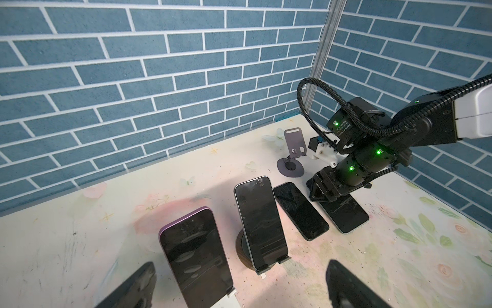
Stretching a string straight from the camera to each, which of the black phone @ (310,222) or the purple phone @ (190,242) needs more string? the black phone
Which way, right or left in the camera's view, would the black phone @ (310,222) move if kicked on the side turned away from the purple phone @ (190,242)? left
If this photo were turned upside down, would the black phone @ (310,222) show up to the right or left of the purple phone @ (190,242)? left
